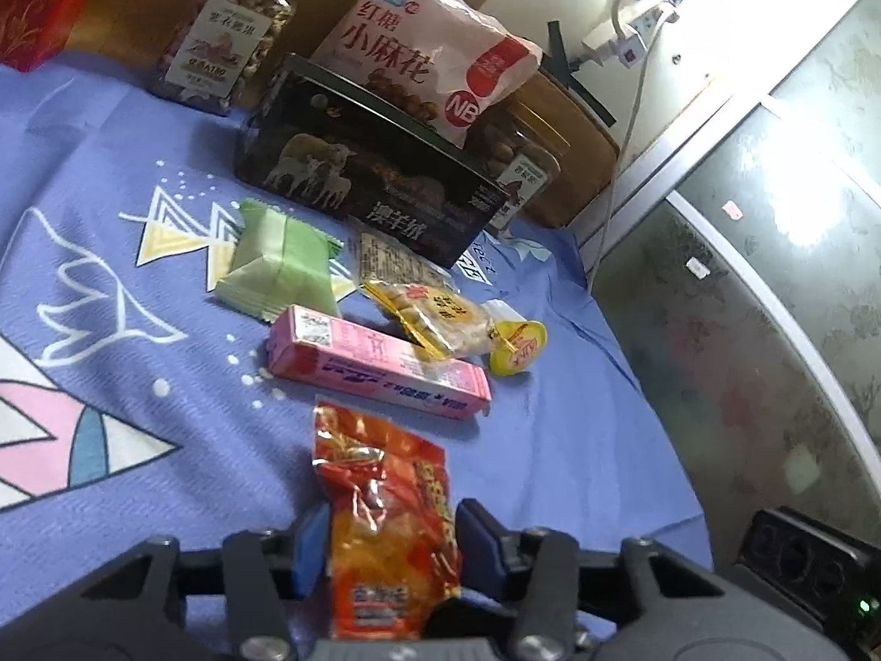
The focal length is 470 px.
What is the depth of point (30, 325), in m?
0.120
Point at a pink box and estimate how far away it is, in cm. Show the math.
Pixel: (379, 361)
Opposite edges: (371, 399), (388, 335)
Size in pixels = √((388 − 371)² + (399 − 335)²) = 66 px
Actual size ≈ 3.1 cm
Distance from the camera = focal length × actual size ÷ size in pixels = 470 × 3.1 ÷ 66 = 22.1 cm
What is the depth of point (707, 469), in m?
0.557
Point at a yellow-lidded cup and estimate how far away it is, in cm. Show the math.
Pixel: (518, 344)
Opposite edges: (514, 310), (519, 372)
Size in pixels = √((519 − 514)² + (372 − 310)²) = 62 px
Actual size ≈ 4.3 cm
Distance from the camera = focal length × actual size ÷ size in pixels = 470 × 4.3 ÷ 62 = 32.6 cm
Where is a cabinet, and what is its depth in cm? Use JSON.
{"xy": [765, 254], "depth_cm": 49.7}
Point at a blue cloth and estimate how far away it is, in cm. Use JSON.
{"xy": [47, 191], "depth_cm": 14.4}
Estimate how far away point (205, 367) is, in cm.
16.6
